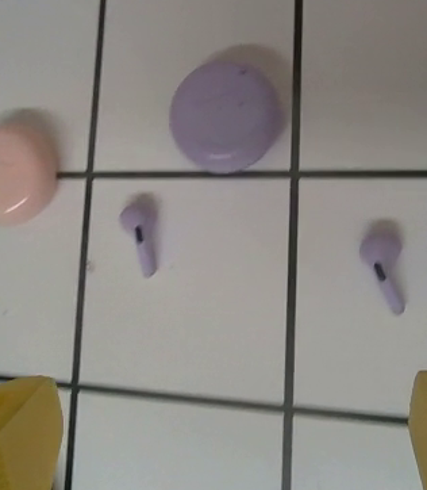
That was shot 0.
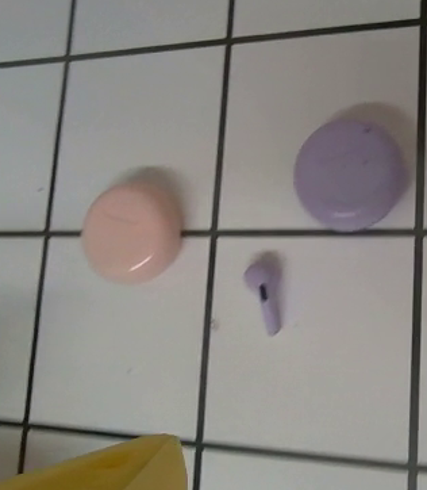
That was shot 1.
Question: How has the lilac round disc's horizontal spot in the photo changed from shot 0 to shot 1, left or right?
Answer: Right

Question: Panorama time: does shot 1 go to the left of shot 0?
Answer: Yes

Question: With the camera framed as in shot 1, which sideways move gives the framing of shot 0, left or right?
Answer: Right

